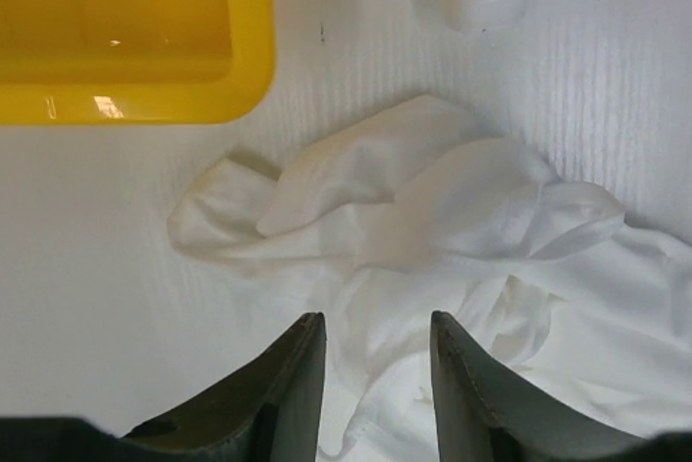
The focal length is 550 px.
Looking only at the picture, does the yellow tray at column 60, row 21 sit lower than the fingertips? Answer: No.
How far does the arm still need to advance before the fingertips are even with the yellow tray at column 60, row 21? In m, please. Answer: 0.112 m.
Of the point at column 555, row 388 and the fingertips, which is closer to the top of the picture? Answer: The fingertips are closer to the top edge than the point at column 555, row 388.
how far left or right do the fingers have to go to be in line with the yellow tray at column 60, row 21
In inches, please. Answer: Roughly 4.6 in to the left.
